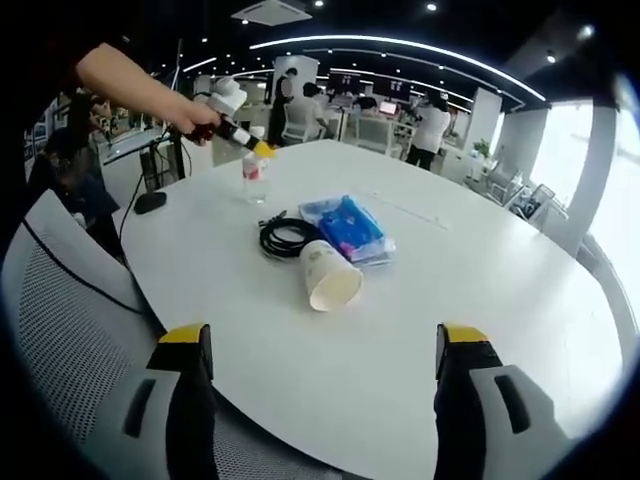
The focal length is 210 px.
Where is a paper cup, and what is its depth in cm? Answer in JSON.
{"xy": [334, 280], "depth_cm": 25.2}
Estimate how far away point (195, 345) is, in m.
0.073
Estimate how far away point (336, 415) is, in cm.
15.9
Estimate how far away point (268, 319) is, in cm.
24.9
